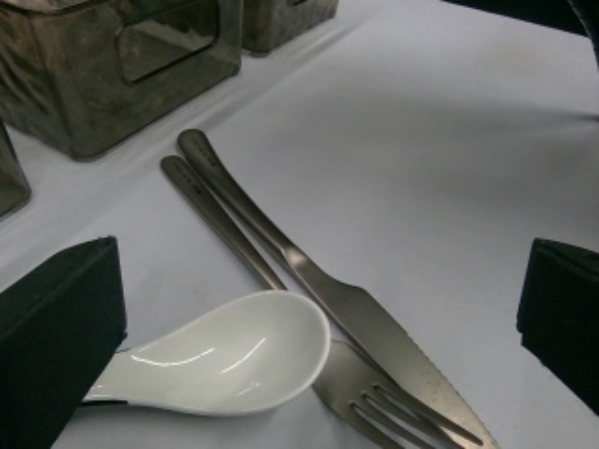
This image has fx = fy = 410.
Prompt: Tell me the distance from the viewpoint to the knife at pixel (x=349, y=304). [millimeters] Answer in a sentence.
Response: From the lens, the knife at pixel (x=349, y=304) is about 171 mm away.

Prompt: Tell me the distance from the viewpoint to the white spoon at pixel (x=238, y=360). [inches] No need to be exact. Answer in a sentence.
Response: The white spoon at pixel (x=238, y=360) lies at roughly 6 in from the camera.

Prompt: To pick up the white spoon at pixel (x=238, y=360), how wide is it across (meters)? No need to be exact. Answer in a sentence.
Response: A grasp on the white spoon at pixel (x=238, y=360) requires a jaw opening of about 0.04 m.

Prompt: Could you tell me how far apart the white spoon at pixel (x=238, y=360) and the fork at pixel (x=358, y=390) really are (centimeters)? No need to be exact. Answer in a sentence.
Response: Between the white spoon at pixel (x=238, y=360) and the fork at pixel (x=358, y=390), the distance is 4 cm.

